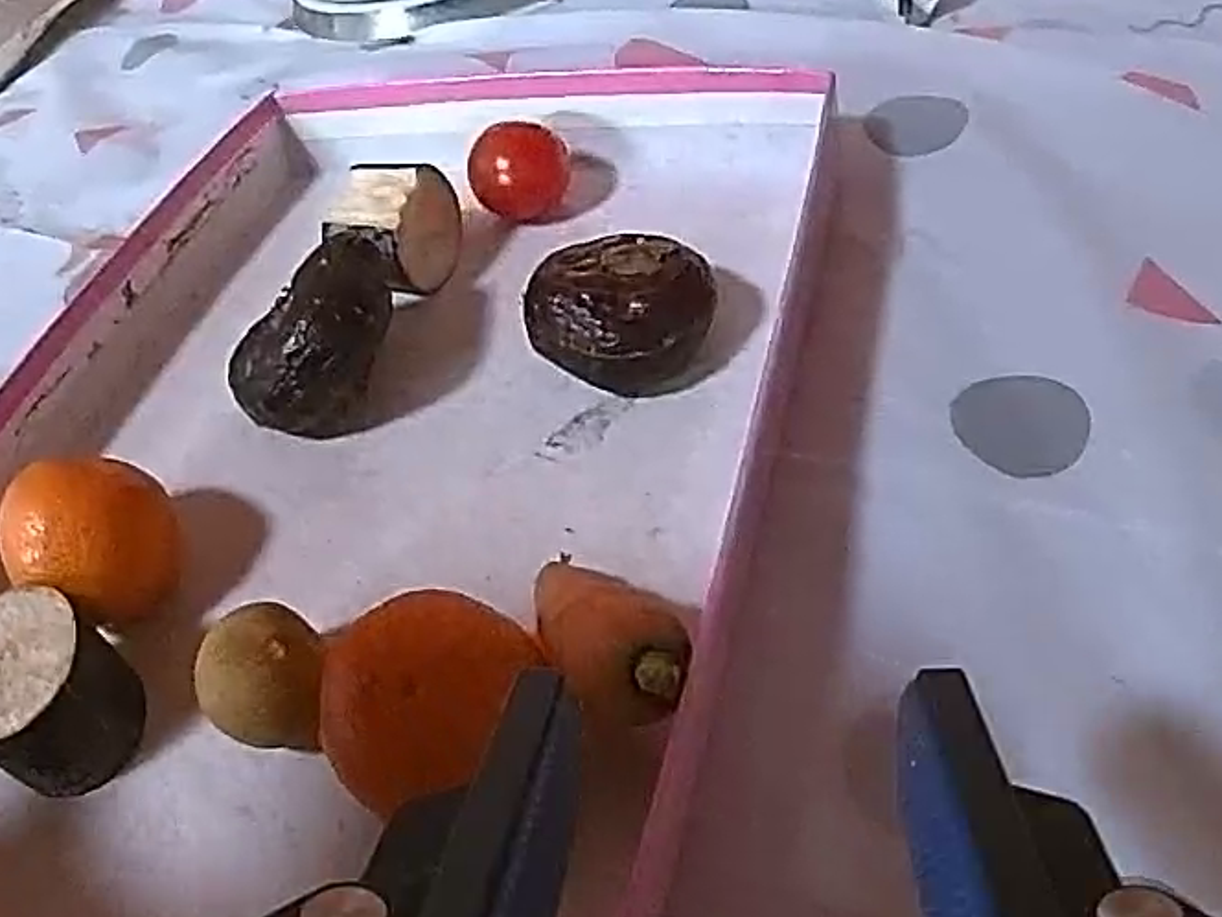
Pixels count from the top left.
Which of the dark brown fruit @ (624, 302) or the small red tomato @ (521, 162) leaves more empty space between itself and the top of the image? the dark brown fruit
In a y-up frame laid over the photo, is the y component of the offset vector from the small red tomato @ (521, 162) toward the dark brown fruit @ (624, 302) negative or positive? negative
